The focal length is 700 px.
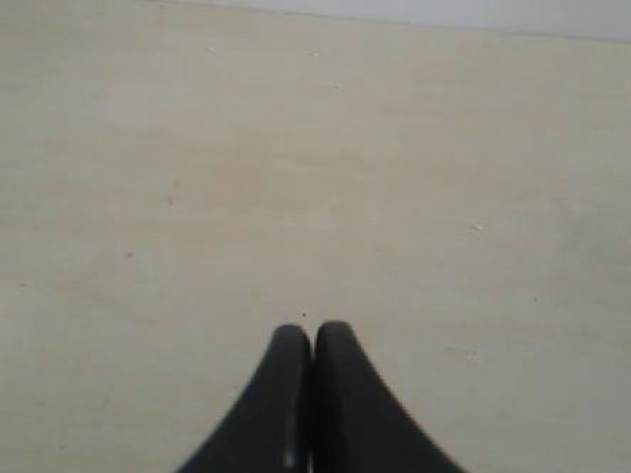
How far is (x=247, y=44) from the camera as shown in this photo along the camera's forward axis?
604 millimetres

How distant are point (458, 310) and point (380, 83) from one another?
25.0 cm

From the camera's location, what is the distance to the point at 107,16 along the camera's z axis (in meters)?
0.632

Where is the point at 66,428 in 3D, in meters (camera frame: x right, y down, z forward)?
(-0.107, 0.082, 0.310)

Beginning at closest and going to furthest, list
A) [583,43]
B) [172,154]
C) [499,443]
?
[499,443] → [172,154] → [583,43]

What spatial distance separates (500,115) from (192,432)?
0.343 meters

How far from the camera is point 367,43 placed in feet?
2.026

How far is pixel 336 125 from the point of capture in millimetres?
508

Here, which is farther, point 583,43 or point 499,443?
point 583,43

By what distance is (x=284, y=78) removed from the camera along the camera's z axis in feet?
1.836

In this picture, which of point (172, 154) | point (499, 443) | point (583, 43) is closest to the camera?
point (499, 443)

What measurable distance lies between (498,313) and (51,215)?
261mm

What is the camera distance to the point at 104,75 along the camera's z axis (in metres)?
0.547

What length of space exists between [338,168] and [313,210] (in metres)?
0.049

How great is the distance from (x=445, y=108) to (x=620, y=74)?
17.5cm

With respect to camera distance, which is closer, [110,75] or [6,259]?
[6,259]

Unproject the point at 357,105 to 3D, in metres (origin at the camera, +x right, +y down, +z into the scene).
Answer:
(0.032, -0.100, 0.531)

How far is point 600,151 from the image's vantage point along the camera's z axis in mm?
499

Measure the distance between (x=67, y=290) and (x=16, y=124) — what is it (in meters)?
0.176

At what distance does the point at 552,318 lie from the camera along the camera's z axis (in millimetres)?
372

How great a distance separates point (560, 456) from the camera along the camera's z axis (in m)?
0.312

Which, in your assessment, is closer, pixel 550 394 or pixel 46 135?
pixel 550 394

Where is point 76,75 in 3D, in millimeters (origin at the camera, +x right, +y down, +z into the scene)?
(-188, -126, 544)
